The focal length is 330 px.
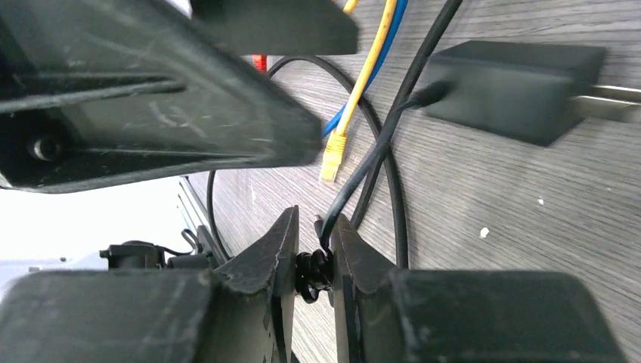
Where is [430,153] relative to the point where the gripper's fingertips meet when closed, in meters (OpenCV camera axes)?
(0.063, -0.033, 0.031)

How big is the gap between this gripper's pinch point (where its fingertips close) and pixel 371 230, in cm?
7.9

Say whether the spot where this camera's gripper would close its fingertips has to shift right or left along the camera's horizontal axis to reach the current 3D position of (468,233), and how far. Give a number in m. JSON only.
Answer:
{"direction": "right", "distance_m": 0.075}

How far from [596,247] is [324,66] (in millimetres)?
202

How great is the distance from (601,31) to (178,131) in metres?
0.15

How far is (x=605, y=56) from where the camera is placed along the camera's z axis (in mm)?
118

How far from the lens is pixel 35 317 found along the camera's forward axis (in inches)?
1.25

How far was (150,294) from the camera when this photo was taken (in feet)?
0.11

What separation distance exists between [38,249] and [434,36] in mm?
772

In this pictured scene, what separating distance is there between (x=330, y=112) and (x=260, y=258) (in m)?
0.19

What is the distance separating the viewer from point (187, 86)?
7.5cm

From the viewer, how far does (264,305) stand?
7.4 cm

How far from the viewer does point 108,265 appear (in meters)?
0.39

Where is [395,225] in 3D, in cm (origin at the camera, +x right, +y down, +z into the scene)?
(4.3, 2.5, 19.3)

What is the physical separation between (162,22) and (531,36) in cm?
14.5

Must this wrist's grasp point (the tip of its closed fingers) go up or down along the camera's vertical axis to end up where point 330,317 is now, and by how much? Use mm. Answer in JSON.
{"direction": "down", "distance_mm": 88}

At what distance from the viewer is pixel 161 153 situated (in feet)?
0.29

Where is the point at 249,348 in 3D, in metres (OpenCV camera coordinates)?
(-0.014, 0.031, 0.062)

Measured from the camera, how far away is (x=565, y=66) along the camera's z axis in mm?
104

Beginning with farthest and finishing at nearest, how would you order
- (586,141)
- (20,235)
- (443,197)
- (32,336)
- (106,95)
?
(20,235) → (443,197) → (586,141) → (106,95) → (32,336)

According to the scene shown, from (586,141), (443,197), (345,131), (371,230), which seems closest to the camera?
(586,141)

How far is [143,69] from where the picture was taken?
7.5 cm

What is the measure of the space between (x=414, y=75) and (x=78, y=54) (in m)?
0.15

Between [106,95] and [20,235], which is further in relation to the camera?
[20,235]

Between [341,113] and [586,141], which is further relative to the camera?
[341,113]

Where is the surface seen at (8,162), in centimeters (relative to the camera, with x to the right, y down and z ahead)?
(-7.7, -0.5, 7.9)

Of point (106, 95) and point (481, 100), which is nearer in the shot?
point (106, 95)
